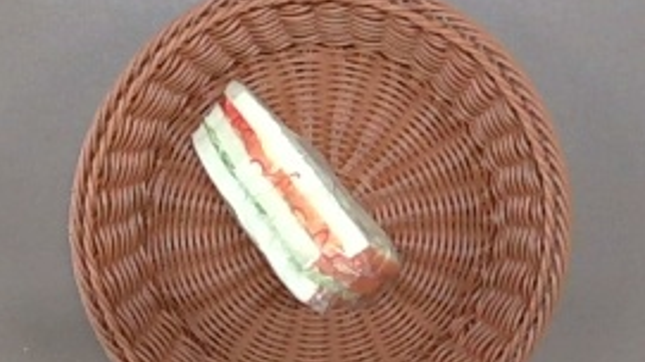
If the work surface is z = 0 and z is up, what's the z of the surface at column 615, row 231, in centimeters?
0.0 centimeters
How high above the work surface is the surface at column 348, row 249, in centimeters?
13.0 centimeters
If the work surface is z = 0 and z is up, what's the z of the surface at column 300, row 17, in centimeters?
4.2 centimeters
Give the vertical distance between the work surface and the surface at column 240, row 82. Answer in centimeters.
1.6 centimeters
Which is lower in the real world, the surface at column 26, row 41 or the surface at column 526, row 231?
The surface at column 26, row 41
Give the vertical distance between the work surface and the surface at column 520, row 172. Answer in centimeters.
3.9 centimeters
